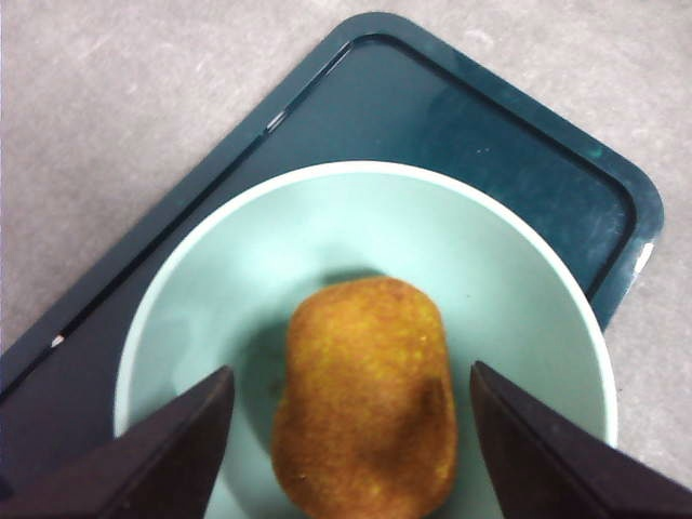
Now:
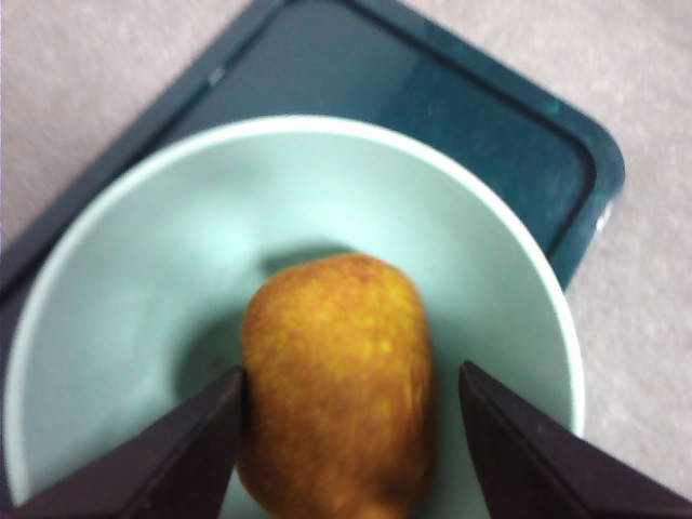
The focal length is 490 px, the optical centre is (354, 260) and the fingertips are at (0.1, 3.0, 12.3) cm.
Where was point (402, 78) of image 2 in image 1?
[452, 120]
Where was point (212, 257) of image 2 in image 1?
[266, 275]
